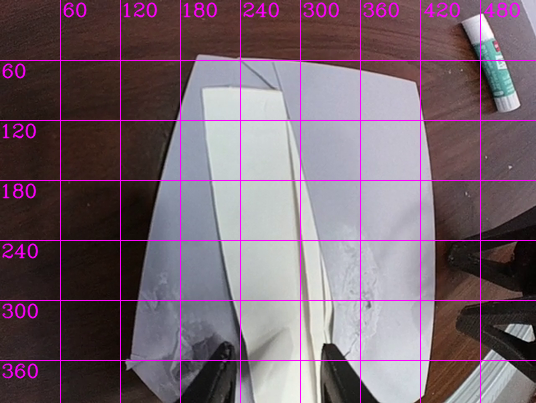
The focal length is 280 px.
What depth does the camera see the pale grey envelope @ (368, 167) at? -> approximately 0.130 m
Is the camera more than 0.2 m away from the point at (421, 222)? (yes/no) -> no
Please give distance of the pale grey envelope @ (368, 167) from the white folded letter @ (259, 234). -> approximately 0.063 m
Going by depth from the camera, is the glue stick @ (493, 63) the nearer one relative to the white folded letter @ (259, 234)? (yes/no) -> no
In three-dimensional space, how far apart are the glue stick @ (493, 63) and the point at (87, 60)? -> approximately 0.282 m
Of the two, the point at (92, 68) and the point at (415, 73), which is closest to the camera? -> the point at (92, 68)
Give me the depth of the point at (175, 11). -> approximately 0.093 m
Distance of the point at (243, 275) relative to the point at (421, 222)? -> approximately 0.106 m
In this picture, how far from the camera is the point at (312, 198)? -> approximately 0.118 m
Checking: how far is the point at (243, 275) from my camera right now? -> approximately 0.106 m
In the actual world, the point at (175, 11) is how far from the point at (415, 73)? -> approximately 0.139 m
